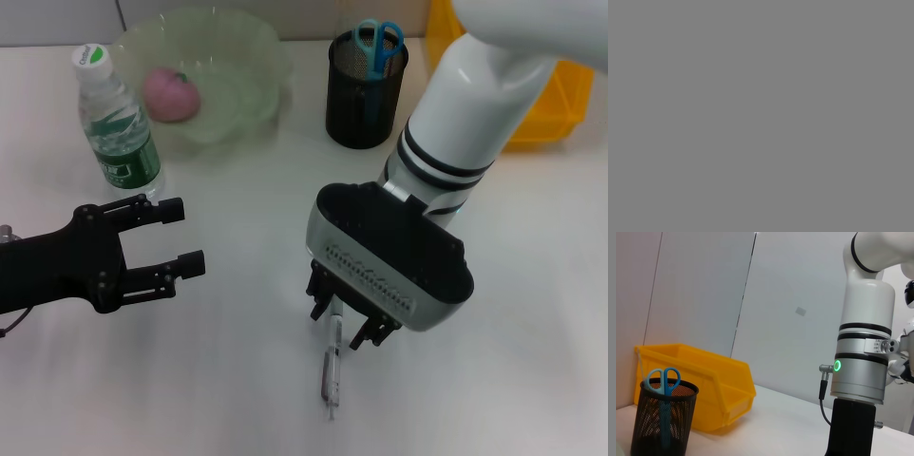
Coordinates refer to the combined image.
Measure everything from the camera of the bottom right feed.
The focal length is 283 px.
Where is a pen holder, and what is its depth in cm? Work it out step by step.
Position in the image: (660, 421)
Opposite edges: (636, 415), (691, 423)
Span in the image = √((691 - 636)² + (423 - 415)²) = 56 px
Physical span ≈ 7.4 cm
Distance from the camera = focal length · physical span / span in the image = 283 · 7.4 / 56 = 37.4 cm
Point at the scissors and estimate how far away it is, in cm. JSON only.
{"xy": [661, 382], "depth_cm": 43.5}
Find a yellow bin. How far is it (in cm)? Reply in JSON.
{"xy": [705, 388], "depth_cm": 49.4}
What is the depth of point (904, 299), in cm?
242.2
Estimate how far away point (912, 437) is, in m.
0.735
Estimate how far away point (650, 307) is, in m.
0.562
